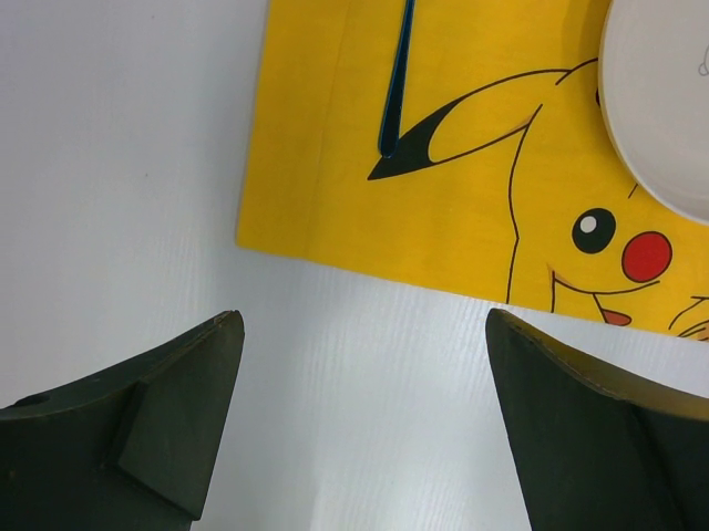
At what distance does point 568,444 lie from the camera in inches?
3.49

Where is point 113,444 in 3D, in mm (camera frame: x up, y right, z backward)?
(-31, -43, -75)

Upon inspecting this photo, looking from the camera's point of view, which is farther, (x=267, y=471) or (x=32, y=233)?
(x=267, y=471)

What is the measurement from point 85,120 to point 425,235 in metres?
0.21

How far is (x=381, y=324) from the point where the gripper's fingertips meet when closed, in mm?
137

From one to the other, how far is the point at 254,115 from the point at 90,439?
21.5 centimetres

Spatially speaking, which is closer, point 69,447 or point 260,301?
point 69,447

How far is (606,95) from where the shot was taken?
239mm

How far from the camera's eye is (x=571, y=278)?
28.5 cm

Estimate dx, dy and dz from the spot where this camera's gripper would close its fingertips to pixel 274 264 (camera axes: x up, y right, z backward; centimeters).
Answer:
(2.0, -5.5, -12.1)

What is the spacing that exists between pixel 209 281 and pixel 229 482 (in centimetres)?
14.8

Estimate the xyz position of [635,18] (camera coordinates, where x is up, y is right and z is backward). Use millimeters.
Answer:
(140, 155, -241)

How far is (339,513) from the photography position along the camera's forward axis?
1.040 feet

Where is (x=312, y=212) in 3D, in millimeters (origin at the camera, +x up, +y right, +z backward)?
(32, -29, -264)

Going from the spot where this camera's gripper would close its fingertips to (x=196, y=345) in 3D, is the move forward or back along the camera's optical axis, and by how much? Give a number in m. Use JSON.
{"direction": "back", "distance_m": 0.040}

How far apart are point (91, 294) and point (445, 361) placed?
23.2 centimetres

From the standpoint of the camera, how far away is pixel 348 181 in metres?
0.26

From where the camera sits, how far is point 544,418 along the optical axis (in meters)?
0.10

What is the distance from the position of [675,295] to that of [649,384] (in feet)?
0.87

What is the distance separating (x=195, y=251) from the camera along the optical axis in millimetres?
266

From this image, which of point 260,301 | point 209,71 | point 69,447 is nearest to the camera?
point 69,447

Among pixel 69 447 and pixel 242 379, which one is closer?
pixel 69 447

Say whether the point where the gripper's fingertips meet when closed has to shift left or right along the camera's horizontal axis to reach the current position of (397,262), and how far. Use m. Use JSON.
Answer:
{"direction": "right", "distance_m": 0.022}

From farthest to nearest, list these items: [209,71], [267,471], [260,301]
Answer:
1. [267,471]
2. [260,301]
3. [209,71]

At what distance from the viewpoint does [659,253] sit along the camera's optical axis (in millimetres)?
284

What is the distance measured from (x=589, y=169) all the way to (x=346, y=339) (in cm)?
18.8

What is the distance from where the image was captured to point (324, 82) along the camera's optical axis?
0.25 metres
